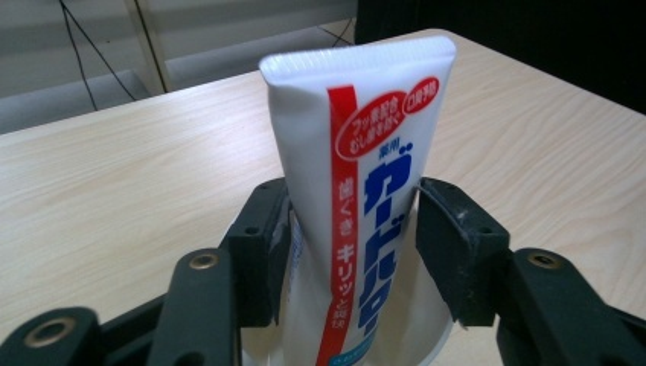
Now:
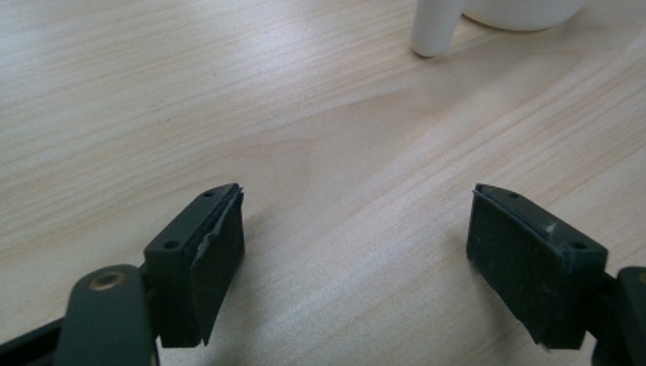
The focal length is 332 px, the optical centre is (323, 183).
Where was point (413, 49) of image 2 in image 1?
out of view
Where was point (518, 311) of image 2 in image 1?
on the gripper
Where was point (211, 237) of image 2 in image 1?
on the gripper
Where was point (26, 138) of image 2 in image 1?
out of view
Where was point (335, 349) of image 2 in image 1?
out of view
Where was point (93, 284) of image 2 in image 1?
on the gripper
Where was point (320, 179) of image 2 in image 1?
out of view
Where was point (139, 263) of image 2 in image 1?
on the gripper
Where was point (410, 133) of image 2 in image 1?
out of view
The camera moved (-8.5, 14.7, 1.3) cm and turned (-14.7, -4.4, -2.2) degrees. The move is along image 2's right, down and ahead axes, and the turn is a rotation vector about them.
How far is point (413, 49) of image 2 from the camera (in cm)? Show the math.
In image 1: out of view, so can't triangulate
Estimated depth ~ 14.9 cm
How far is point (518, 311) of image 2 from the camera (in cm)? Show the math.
In image 1: it moves with the camera, so can't triangulate
Estimated depth ~ 7.2 cm
